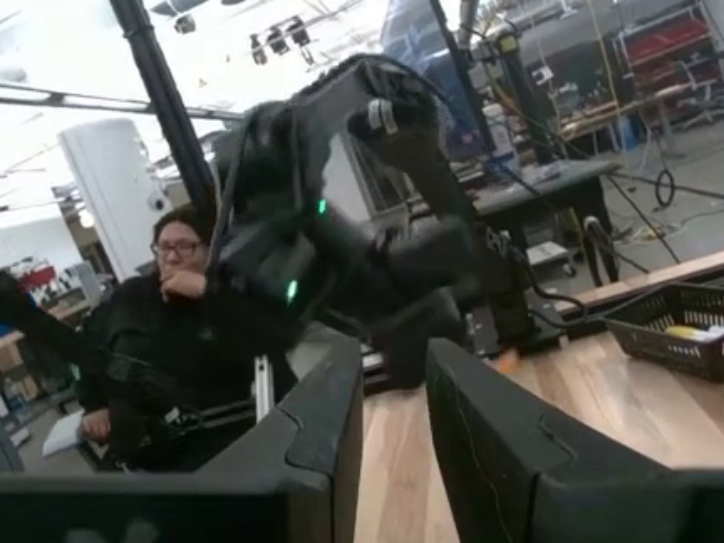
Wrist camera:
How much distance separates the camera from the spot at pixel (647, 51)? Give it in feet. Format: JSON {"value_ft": 13.8}
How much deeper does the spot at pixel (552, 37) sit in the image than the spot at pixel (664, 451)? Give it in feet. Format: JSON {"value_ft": 12.5}
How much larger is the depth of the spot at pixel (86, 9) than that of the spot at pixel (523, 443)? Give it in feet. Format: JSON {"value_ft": 11.6}
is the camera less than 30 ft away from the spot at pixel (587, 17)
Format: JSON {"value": true}
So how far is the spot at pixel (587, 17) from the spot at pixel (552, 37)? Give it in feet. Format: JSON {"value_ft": 0.9}
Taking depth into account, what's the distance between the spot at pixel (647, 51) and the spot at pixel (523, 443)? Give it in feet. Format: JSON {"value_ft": 16.3}
